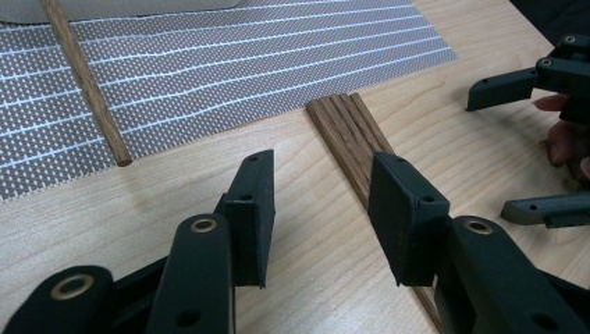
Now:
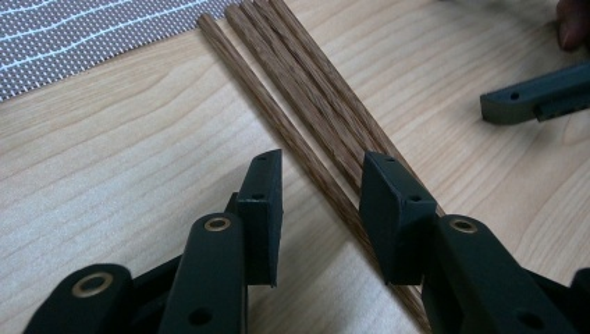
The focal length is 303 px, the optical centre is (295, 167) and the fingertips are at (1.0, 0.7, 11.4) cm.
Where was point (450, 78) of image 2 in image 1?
[476, 178]
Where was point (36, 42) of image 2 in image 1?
[173, 105]
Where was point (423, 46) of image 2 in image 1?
[457, 149]
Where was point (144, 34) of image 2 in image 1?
[256, 110]
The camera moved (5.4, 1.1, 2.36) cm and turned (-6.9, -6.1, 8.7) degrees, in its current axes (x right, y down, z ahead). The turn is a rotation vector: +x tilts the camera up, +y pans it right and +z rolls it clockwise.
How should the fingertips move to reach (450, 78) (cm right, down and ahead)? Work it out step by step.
Match in image 1: (476, 178)
Lens distortion: small
With the camera's turn undone = (476, 178) rotated by (6.9, 6.1, -8.7) degrees = (521, 109)
Disparity in x = 521 - 450 = 71 px
Pixels from centre = 521 - 295 = 226 px
Depth = (focal length × move right - pixels from centre × move ahead) / disparity = (303 × 5.4 - 226 × 2.36) / 71 = (1636.2 - 533.36) / 71 = 1102.84 / 71 = 15.5 cm
Right of the camera = (x - centre x) × depth / focal length = (450 - 295) × 15.5 / 303 = 7.9 cm
Down from the camera = (y - centre y) × depth / focal length = (78 - 167) × 15.5 / 303 = -4.6 cm
Offset = (right, down, depth) - fingertips = (7.9, -4.6, 15.5) - (1.0, 0.7, 11.4) = (6.9, -5.3, 4.1) cm
Between the fingers? no
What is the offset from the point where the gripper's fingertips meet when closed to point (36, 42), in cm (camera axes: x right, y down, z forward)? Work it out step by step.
Match in image 1: (173, 105)
Lens distortion: small
With the camera's turn undone = (173, 105) rotated by (6.9, 6.1, -8.7) degrees = (196, 86)
Disparity in x = 196 - 36 = 160 px
Pixels from centre = 196 - 295 = -99 px
Depth = (focal length × move right - pixels from centre × move ahead) / disparity = (303 × 5.4 - (-99) × 2.36) / 160 = (1636.2 - (-233.64)) / 160 = 1869.84 / 160 = 11.7 cm
Right of the camera = (x - centre x) × depth / focal length = (36 - 295) × 11.7 / 303 = -10.0 cm
Down from the camera = (y - centre y) × depth / focal length = (42 - 167) × 11.7 / 303 = -4.8 cm
Offset = (right, down, depth) - fingertips = (-10.0, -4.8, 11.7) - (1.0, 0.7, 11.4) = (-11.0, -5.5, 0.3) cm
Between the fingers? no
